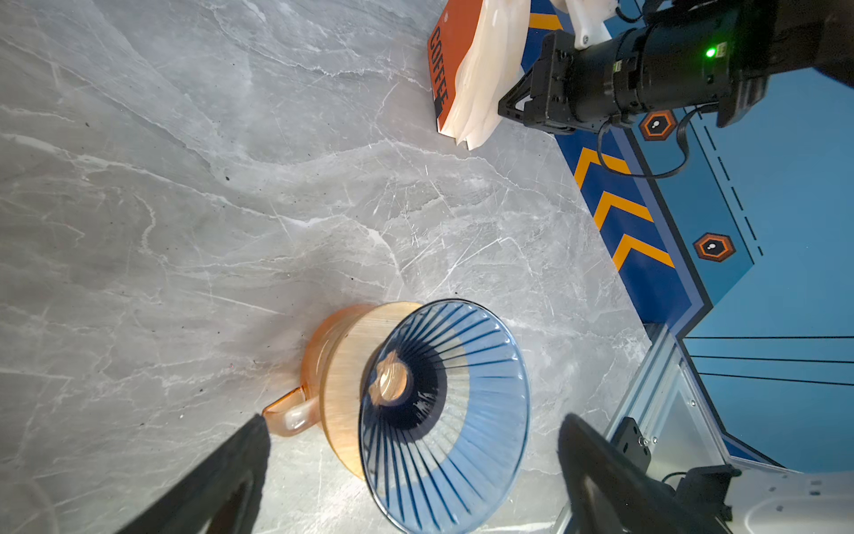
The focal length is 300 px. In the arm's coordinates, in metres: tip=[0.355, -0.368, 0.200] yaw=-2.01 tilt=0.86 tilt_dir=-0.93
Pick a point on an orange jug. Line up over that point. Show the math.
Orange jug: pixel (342, 370)
Going straight down, the gripper lands at: (339, 398)
Offset right in the image ~ 0.000 m
Offset up in the image ~ 0.013 m
Image right, in the arm's axes = (cos(yaw), sin(yaw)) = (cos(-2.01), sin(-2.01)) = (-0.425, -0.905)
Image up, in the arm's axes = (-sin(yaw), cos(yaw)) = (0.905, -0.425)
Move = offset right * image right + offset up * image up = 0.000 * (-0.425, -0.905) + 0.013 * (0.905, -0.425) = (0.012, -0.006) m
New position = tip + move = (0.355, -0.368) + (0.012, -0.006) = (0.367, -0.374) m
Length of the move = sqrt(0.012**2 + (-0.006)**2) = 0.013 m
Lined up already (within 0.02 m)? 0.013 < 0.02, so yes
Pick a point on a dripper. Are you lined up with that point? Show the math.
Dripper: pixel (444, 417)
Going straight down, the gripper lands at: (339, 398)
Offset right in the image ~ 0.064 m
Offset up in the image ~ -0.013 m
Image right, in the arm's axes = (cos(yaw), sin(yaw)) = (cos(-2.01), sin(-2.01)) = (-0.425, -0.905)
Image up, in the arm's axes = (-sin(yaw), cos(yaw)) = (0.905, -0.425)
Move = offset right * image right + offset up * image up = 0.064 * (-0.425, -0.905) + (-0.013) * (0.905, -0.425) = (-0.039, -0.052) m
New position = tip + move = (0.355, -0.368) + (-0.039, -0.052) = (0.316, -0.420) m
Length of the move = sqrt((-0.039)**2 + (-0.052)**2) = 0.065 m
Lined up (within 0.02 m)? 0.065 >= 0.02, so no
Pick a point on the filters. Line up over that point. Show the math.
Filters: pixel (485, 70)
Going straight down, the gripper lands at: (339, 398)
Offset right in the image ~ 0.132 m
Offset up in the image ~ 0.277 m
Image right, in the arm's axes = (cos(yaw), sin(yaw)) = (cos(-2.01), sin(-2.01)) = (-0.425, -0.905)
Image up, in the arm's axes = (-sin(yaw), cos(yaw)) = (0.905, -0.425)
Move = offset right * image right + offset up * image up = 0.132 * (-0.425, -0.905) + 0.277 * (0.905, -0.425) = (0.195, -0.237) m
New position = tip + move = (0.355, -0.368) + (0.195, -0.237) = (0.550, -0.605) m
Length of the move = sqrt(0.195**2 + (-0.237)**2) = 0.307 m
Lined up already (within 0.02 m)? 0.307 >= 0.02, so no
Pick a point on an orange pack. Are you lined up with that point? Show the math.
Orange pack: pixel (446, 79)
Going straight down, the gripper lands at: (339, 398)
Offset right in the image ~ 0.120 m
Offset up in the image ~ 0.305 m
Image right, in the arm's axes = (cos(yaw), sin(yaw)) = (cos(-2.01), sin(-2.01)) = (-0.425, -0.905)
Image up, in the arm's axes = (-sin(yaw), cos(yaw)) = (0.905, -0.425)
Move = offset right * image right + offset up * image up = 0.120 * (-0.425, -0.905) + 0.305 * (0.905, -0.425) = (0.225, -0.238) m
New position = tip + move = (0.355, -0.368) + (0.225, -0.238) = (0.580, -0.606) m
Length of the move = sqrt(0.225**2 + (-0.238)**2) = 0.328 m
Lined up (within 0.02 m)? 0.328 >= 0.02, so no
